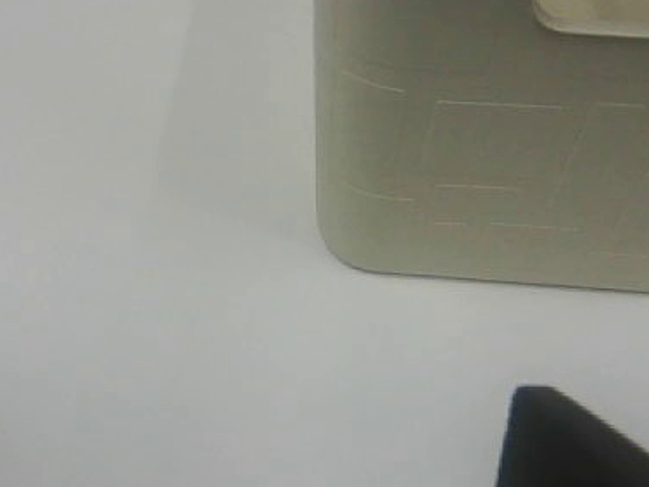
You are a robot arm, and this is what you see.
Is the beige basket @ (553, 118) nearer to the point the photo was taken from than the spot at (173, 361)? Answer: Yes.
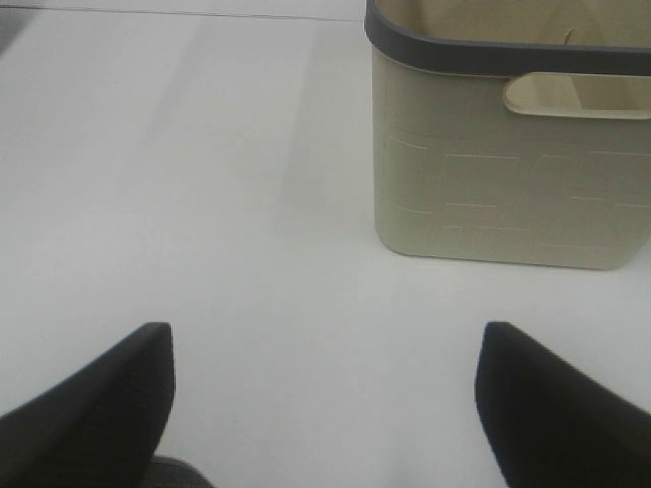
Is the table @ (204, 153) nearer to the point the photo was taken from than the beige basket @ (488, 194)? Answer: No.
